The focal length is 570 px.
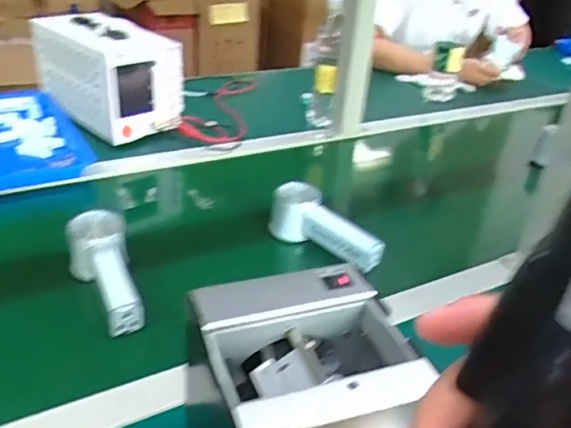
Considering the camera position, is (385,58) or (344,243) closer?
(344,243)

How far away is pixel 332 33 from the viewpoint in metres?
1.05

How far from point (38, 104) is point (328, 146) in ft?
1.79

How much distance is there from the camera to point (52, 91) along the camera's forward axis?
1056 millimetres

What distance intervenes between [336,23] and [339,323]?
0.77m

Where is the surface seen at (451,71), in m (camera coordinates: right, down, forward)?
(0.384, -0.330, 1.317)

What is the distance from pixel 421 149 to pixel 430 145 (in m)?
0.03

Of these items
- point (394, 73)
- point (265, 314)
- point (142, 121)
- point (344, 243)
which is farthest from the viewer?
point (394, 73)

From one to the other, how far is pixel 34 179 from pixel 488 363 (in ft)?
2.56

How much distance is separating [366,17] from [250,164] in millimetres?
354

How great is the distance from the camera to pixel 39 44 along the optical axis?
1054mm

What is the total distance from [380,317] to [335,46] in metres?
0.76

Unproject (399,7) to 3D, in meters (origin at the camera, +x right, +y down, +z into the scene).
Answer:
(0.315, -0.571, 1.575)

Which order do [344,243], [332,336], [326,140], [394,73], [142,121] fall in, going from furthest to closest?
[394,73]
[326,140]
[142,121]
[344,243]
[332,336]

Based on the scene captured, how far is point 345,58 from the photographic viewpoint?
1022 mm

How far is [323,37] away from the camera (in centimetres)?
107.8

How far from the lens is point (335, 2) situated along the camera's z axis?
1.03 meters

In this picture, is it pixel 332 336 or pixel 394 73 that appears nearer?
pixel 332 336

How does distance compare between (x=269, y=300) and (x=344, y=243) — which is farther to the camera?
(x=344, y=243)

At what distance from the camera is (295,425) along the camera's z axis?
30.3 cm

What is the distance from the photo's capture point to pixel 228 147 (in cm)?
97.6

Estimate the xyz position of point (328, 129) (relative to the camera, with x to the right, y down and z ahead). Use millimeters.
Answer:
(84, -164, 1105)

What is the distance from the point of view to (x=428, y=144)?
135.7 cm
